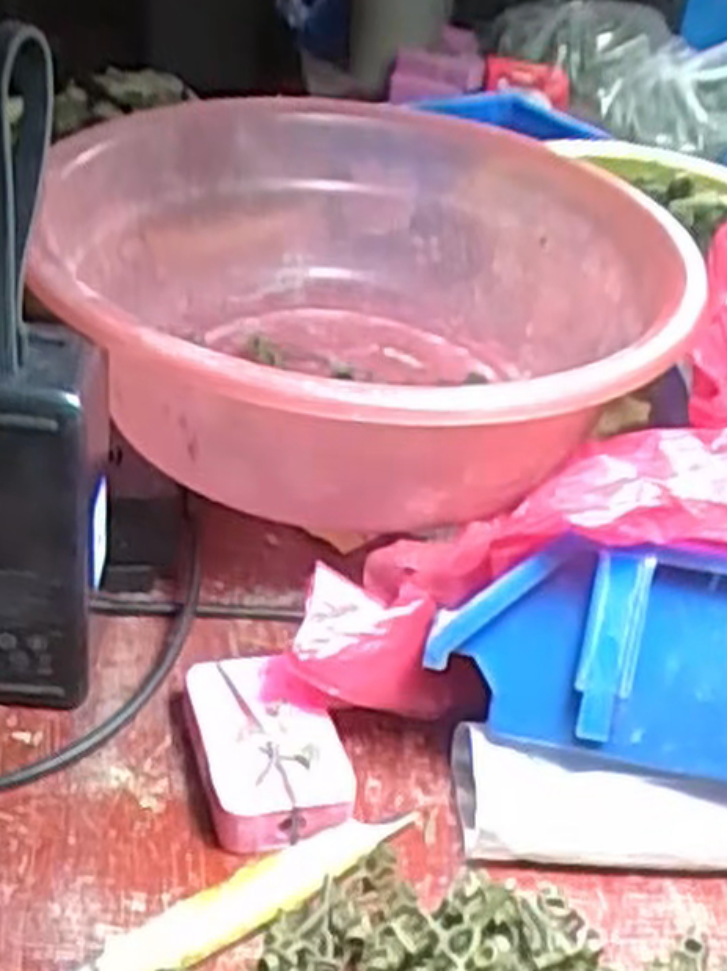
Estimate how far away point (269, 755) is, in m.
0.402
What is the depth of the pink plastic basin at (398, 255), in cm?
48.7
